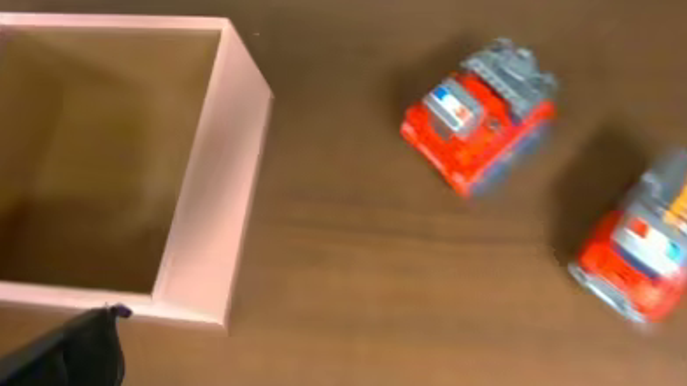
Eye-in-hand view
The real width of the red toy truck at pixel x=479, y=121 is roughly 0.10m.
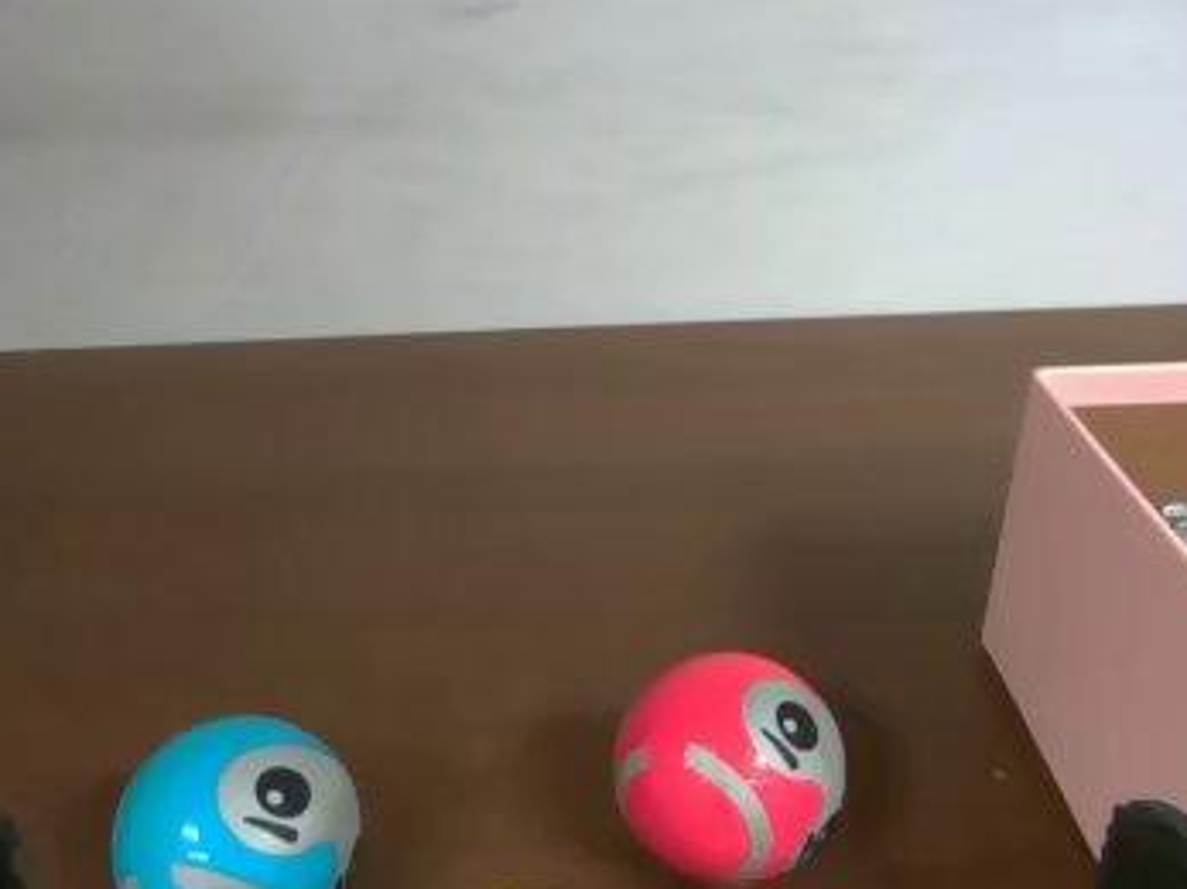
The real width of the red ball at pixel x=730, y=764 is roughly 0.06m.
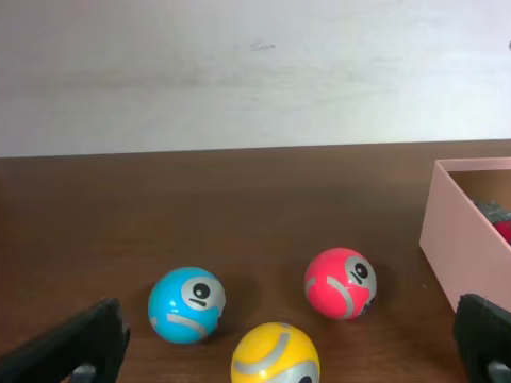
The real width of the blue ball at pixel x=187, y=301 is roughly 0.05m.
